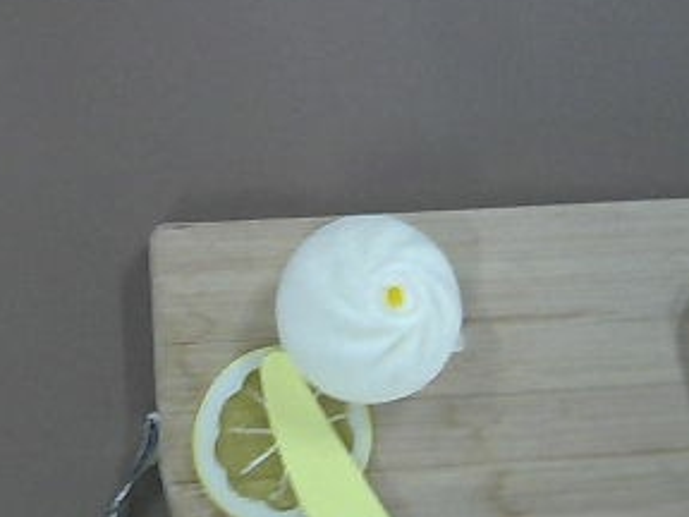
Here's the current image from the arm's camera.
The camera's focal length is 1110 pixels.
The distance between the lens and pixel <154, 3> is 40 centimetres.
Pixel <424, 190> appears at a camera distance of 41 centimetres.
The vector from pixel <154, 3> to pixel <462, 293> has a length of 15 centimetres.
